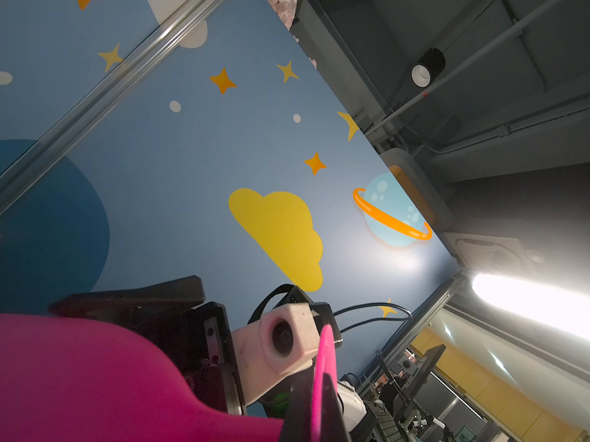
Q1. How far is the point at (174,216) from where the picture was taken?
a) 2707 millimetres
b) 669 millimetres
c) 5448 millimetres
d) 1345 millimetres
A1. b) 669 millimetres

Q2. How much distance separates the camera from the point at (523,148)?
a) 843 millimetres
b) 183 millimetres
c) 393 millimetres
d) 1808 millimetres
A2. d) 1808 millimetres

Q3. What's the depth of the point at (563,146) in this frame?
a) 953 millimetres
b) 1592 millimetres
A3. b) 1592 millimetres

